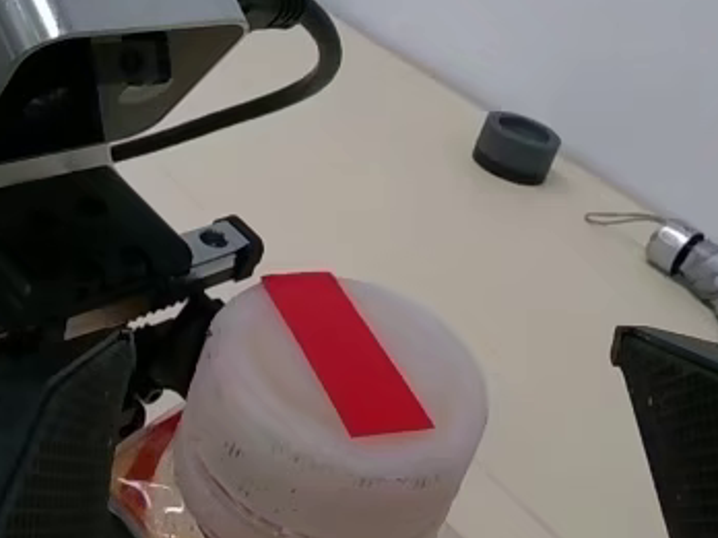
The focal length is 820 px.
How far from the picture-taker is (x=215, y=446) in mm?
105

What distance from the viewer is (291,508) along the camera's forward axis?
10.1 centimetres

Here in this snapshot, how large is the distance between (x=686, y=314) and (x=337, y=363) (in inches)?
20.17

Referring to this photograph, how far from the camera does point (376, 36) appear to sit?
89.0 centimetres

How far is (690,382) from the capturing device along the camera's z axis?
0.293 feet

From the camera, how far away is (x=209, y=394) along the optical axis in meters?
0.107

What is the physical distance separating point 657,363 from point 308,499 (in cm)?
4.4

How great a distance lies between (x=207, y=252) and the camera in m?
0.178

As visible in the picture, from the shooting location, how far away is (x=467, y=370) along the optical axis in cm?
11.6

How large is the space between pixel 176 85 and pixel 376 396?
2.81 inches

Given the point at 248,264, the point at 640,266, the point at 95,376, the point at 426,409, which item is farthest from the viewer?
the point at 640,266

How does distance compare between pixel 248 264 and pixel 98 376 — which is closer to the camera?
pixel 98 376

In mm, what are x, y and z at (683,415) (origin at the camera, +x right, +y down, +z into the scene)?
(35, 16, 91)

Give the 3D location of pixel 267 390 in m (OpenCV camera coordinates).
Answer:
(-0.012, 0.016, 0.104)

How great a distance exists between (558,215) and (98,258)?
53.1 centimetres

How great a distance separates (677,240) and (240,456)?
554 mm

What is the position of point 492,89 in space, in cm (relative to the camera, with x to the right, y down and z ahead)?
(12.8, -17.4, 80.1)

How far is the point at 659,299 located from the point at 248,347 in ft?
1.696

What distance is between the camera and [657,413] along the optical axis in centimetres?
9.8

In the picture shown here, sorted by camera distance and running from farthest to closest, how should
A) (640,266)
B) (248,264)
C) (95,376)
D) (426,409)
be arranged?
1. (640,266)
2. (248,264)
3. (426,409)
4. (95,376)

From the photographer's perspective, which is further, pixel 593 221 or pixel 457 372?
pixel 593 221

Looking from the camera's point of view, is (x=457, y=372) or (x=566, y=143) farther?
(x=566, y=143)

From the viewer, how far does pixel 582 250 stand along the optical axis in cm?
60.2
